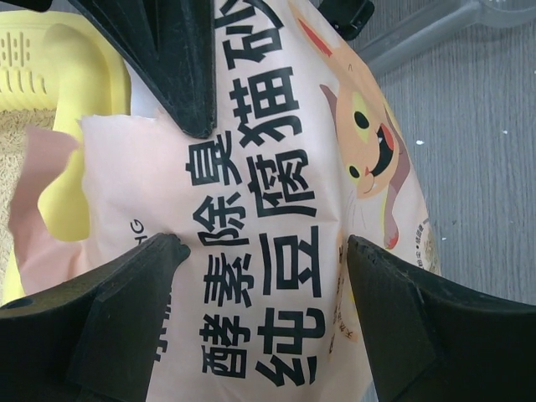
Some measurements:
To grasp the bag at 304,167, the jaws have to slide right.
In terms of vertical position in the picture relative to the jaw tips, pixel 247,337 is further down.
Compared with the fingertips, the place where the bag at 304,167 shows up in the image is higher.
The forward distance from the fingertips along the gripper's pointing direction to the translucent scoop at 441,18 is 19.5 centimetres.
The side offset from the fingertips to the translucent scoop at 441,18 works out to 14.3 centimetres right.
